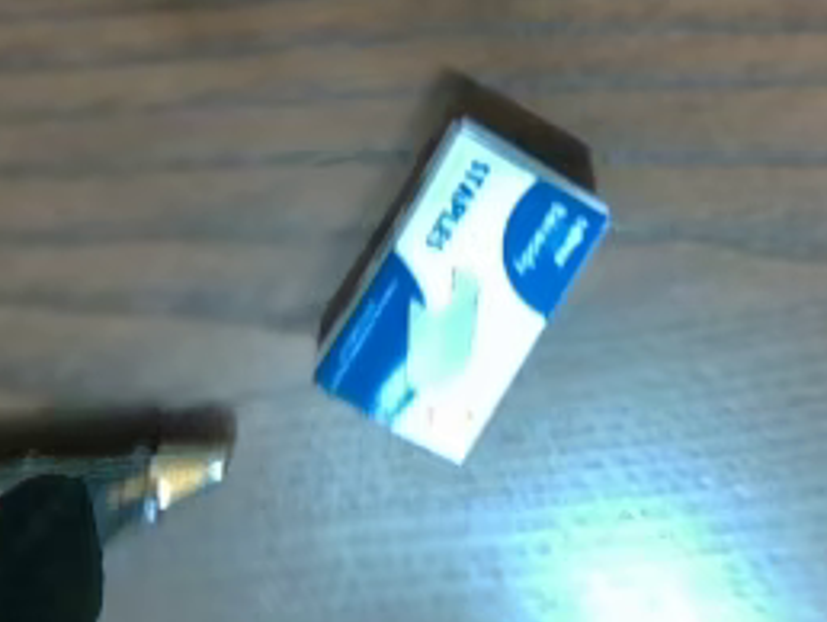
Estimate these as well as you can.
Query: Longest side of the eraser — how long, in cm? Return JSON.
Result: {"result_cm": 5.3}
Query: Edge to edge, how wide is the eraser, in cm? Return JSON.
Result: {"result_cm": 3.1}
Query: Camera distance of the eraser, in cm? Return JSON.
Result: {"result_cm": 17.7}
